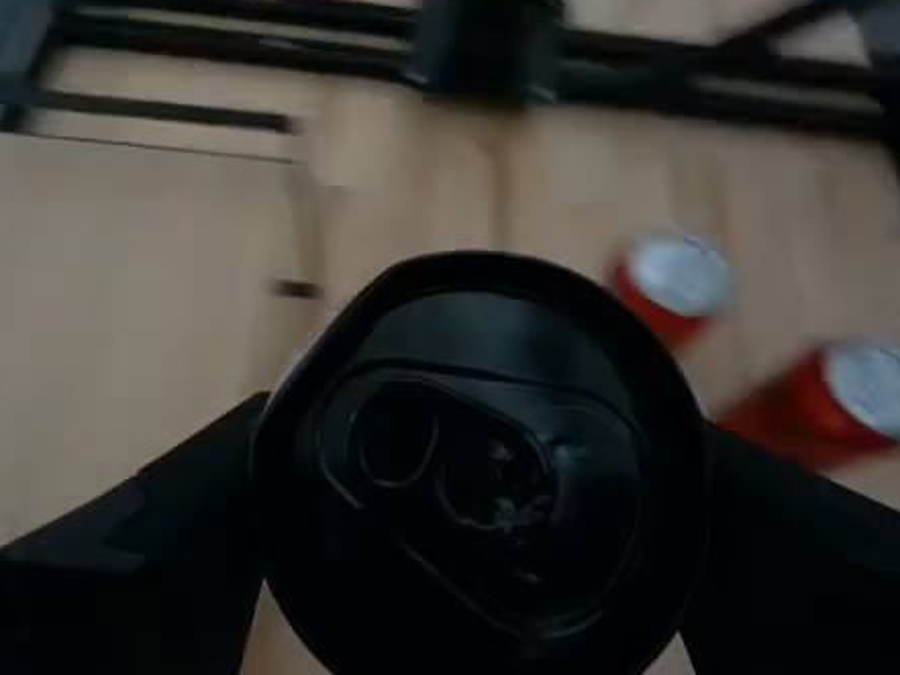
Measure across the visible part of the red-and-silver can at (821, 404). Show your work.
Actual size ≈ 6.2 cm
Endpoints: (805, 355), (841, 463)
Size in pixels = √((841 − 805)² + (463 − 355)²) = 114 px
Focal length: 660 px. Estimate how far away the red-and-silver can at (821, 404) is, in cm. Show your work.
Depth = focal length × actual size ÷ size in pixels = 660 × 6.2 ÷ 114 = 35.9 cm
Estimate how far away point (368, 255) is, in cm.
49.5
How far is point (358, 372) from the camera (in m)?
0.09
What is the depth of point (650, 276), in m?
0.36
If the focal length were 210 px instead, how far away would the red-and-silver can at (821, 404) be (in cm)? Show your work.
Depth = focal length × actual size ÷ size in pixels = 210 × 6.2 ÷ 114 = 11.4 cm
